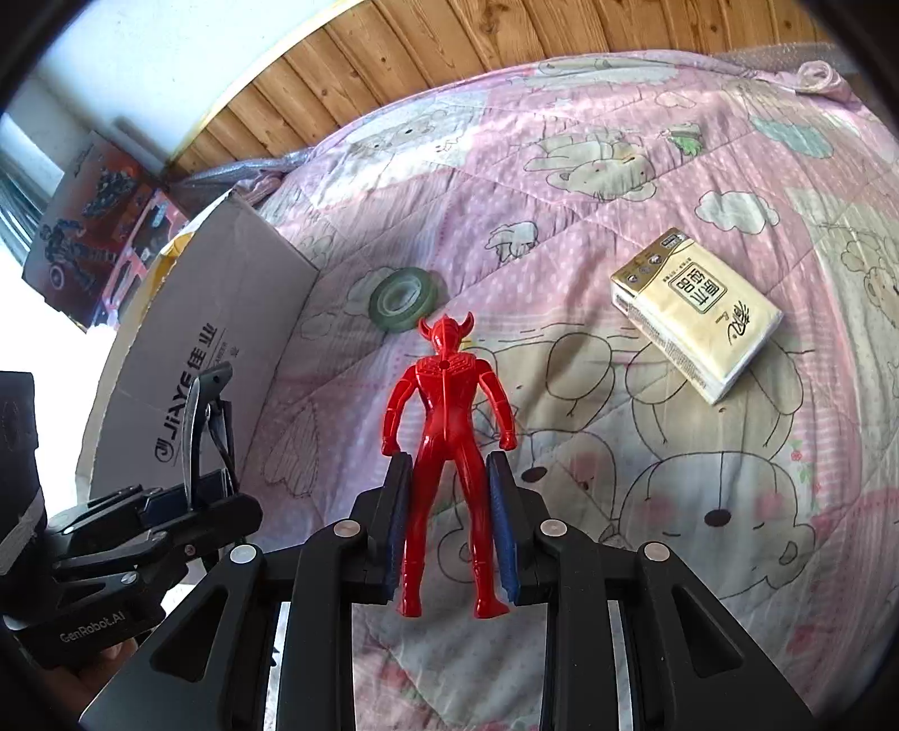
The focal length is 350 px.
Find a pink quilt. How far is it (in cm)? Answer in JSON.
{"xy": [520, 184], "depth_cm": 23.7}
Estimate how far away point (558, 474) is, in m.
0.142
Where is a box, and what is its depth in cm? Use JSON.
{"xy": [229, 298], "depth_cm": 22.1}
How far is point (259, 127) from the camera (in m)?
0.476
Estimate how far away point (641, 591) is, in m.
0.056
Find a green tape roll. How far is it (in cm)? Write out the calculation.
Pixel: (404, 298)
Opposite edges: (375, 324), (430, 276)
Apparent size = √((430 − 375)² + (324 − 276)²) = 73 px
Actual size ≈ 4.9 cm
Distance from the camera = focal length × actual size ÷ apparent size = 350 × 4.9 ÷ 73 = 23.5 cm
